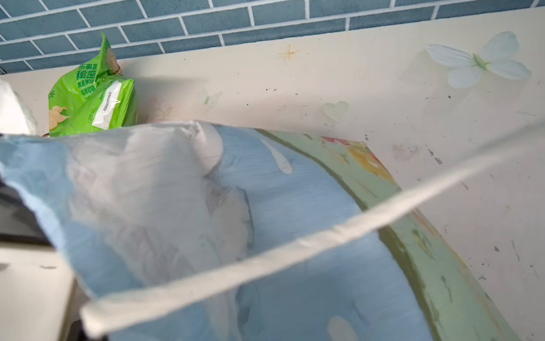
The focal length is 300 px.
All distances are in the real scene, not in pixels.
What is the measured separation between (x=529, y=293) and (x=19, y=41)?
2.901 ft

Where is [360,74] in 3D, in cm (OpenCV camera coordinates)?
(12.2, -12.8, 46.2)

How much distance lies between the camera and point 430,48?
47.0 centimetres

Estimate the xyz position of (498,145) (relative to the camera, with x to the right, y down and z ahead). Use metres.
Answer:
(0.246, -0.025, 0.374)

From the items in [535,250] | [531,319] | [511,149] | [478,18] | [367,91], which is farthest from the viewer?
[478,18]

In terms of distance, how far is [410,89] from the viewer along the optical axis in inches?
17.21

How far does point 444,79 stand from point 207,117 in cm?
32.8

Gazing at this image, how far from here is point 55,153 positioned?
0.250 feet

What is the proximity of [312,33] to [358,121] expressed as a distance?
201 millimetres

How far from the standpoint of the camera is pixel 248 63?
509 mm

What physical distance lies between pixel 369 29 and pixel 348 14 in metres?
0.04

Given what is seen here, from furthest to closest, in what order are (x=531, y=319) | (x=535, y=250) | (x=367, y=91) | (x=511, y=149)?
(x=367, y=91)
(x=511, y=149)
(x=535, y=250)
(x=531, y=319)

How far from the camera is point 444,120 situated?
1.332 feet

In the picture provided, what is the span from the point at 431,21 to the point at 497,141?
9.08 inches

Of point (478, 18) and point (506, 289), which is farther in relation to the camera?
point (478, 18)

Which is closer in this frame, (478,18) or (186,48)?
(478,18)

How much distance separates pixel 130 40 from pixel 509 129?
0.60 metres

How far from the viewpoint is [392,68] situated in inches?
18.09

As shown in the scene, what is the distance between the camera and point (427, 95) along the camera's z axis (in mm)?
429

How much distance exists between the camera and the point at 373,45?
0.49 metres

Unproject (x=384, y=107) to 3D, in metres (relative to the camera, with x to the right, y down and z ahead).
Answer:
(0.145, -0.077, 0.428)

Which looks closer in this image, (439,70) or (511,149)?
(511,149)

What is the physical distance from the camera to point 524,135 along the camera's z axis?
0.38m
